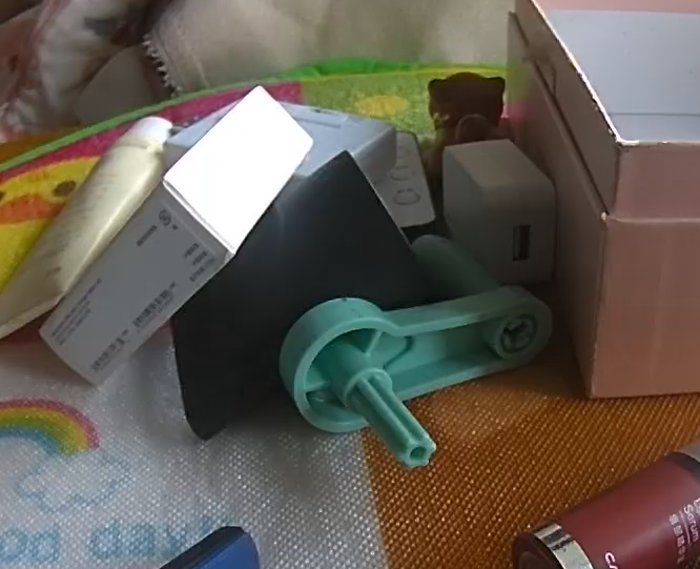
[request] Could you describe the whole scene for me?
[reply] A jumble of small household items sits on a colorful printed mat, with a pale tube, a white printed box, a dark flat panel and a teal plastic crank piled together. A white cube with a slot stands behind them near a small brown animal figure, next to a larger pink box on the right. A dark red bottle and a blue object poke in along the bottom edge, and pale fabric fills the background.
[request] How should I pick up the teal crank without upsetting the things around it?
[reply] Grip its arm and lift gently, clear of the dark panel.
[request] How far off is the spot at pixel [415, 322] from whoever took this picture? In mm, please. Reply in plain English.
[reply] I'd say 187 mm.
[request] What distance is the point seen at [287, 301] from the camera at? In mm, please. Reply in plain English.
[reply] I'd say 189 mm.
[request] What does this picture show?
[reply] It shows a cluttered group of small items, including boxes, a tube and a teal plastic crank, on a brightly patterned mat.
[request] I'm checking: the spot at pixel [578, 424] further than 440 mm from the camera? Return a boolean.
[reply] false
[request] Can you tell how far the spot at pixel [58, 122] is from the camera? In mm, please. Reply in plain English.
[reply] Its depth is about 490 mm.
